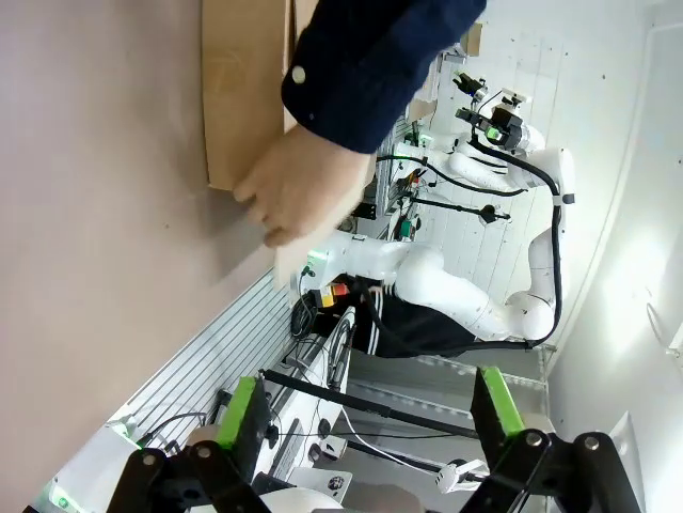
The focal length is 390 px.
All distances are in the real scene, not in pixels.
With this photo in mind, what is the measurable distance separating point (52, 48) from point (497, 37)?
3118mm

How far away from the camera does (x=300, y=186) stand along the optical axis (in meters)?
0.334

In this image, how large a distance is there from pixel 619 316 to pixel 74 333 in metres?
3.331

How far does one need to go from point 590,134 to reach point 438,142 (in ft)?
4.460

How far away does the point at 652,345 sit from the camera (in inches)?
77.52

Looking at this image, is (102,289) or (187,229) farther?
(187,229)

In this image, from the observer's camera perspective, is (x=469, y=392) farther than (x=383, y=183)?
Yes

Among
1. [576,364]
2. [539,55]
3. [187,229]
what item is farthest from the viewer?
[576,364]

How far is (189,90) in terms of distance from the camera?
1.132 feet

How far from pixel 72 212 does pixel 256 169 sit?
0.570ft

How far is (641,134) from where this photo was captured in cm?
236.2

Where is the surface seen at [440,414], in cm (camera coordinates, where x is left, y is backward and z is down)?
(-87.8, -318.6, 134.6)

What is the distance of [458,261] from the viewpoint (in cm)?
345.1

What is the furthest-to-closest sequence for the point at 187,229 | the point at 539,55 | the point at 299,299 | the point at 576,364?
the point at 576,364 → the point at 539,55 → the point at 299,299 → the point at 187,229

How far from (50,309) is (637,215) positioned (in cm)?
337.7

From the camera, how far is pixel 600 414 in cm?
244.5

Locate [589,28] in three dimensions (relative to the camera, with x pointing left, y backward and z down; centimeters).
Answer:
(-192.9, -216.4, -181.4)

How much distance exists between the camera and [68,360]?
273 millimetres

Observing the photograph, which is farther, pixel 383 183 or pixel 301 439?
pixel 383 183

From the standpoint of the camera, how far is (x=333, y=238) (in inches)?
40.72

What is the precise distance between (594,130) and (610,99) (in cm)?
30.8

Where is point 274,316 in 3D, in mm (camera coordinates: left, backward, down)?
(181, -1035, 148)

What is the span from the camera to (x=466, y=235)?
330.1 centimetres
